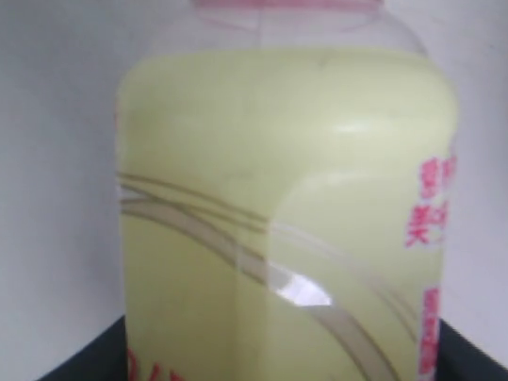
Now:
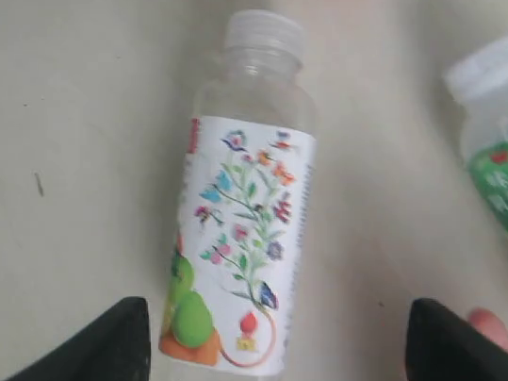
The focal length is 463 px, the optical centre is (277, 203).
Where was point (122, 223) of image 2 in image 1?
[472, 142]
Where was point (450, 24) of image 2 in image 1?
out of view
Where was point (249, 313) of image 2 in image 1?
out of view
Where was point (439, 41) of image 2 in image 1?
out of view
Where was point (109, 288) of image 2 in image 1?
[479, 243]
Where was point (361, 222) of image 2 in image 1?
out of view
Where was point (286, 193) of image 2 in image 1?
out of view
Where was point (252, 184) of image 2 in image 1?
out of view
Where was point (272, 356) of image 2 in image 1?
out of view
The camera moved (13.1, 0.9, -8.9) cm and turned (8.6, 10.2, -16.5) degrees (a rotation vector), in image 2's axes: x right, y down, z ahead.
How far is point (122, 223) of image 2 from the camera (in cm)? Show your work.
Same point in image 1: (472, 142)
Lens distortion: small
With the camera's turn undone = (472, 142) rotated by (-8.6, -10.2, 16.5) degrees = (381, 256)
Shift in x = 381 - 122 = 259 px
Pixels from centre = 381 - 277 = 104 px
Depth = (focal length · move right - pixels from centre · move ahead) / shift = (463 · 13.1 - 104 · (-8.9)) / 259 = (6065.3 - (-925.6)) / 259 = 6990.9 / 259 = 27.0 cm
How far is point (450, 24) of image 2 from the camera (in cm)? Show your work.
Same point in image 1: out of view, so can't triangulate
Depth ≈ 27.7 cm
